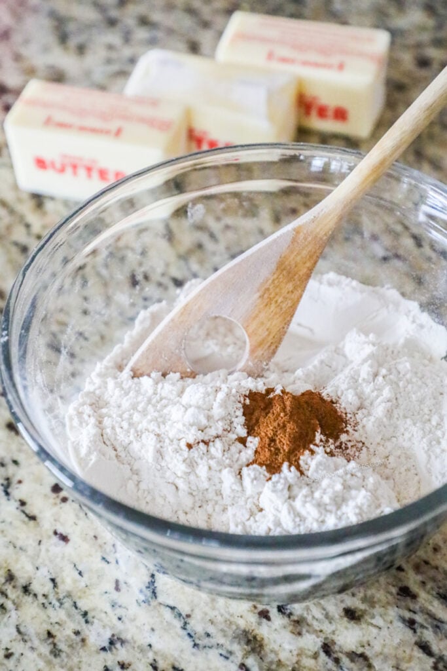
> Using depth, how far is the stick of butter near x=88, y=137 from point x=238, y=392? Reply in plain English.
roughly 17.3 cm
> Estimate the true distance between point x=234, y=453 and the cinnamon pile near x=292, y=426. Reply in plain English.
My estimate is 2.3 cm.
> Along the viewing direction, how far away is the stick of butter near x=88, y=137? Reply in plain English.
Somewhere near 54.0 cm.
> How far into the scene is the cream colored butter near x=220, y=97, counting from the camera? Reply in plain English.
Approximately 55.8 cm.
